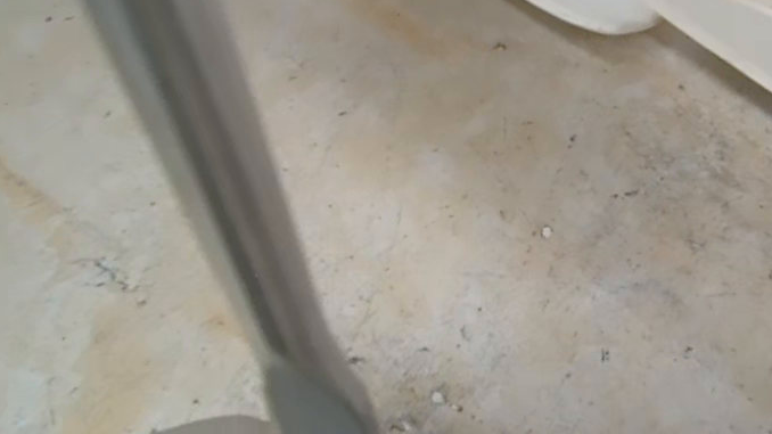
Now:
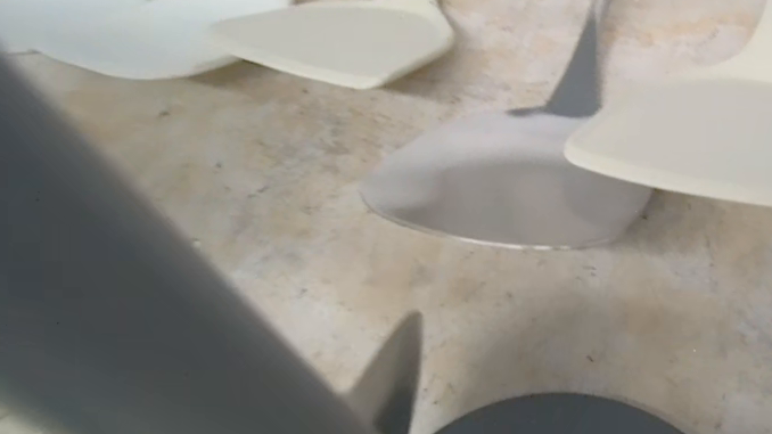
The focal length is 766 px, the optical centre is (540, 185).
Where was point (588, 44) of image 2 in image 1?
out of view
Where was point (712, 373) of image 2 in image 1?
out of view
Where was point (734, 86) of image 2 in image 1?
out of view
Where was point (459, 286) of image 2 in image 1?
out of view
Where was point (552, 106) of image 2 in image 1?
out of view
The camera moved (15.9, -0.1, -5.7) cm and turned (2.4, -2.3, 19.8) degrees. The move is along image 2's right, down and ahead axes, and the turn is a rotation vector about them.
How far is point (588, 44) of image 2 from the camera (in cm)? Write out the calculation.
Match in image 1: out of view, so can't triangulate
Depth by eye: about 31.3 cm
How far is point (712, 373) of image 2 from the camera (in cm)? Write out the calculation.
Match in image 1: out of view, so can't triangulate
Depth by eye: about 23.6 cm
